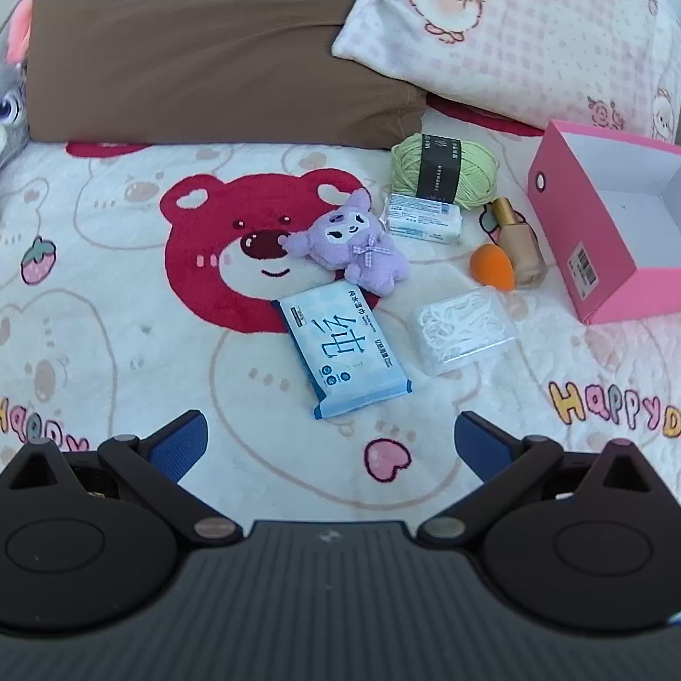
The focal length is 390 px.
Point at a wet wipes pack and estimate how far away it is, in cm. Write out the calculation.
Position in the image: (354, 370)
Edge pixels: (303, 360), (381, 332)
Apparent span = sqrt((381 - 303)^2 + (360 - 332)^2) = 83 px
Real span: about 7.3 cm
Depth = focal length * real span / apparent span = 390 * 7.3 / 83 = 34.3 cm
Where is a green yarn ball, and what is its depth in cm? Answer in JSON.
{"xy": [479, 166], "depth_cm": 36.4}
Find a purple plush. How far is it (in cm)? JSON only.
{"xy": [348, 237], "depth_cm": 36.1}
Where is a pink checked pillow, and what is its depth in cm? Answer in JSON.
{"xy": [595, 62], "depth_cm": 39.3}
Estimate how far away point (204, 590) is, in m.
0.045
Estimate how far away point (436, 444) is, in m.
0.302
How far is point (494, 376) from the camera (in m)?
0.328
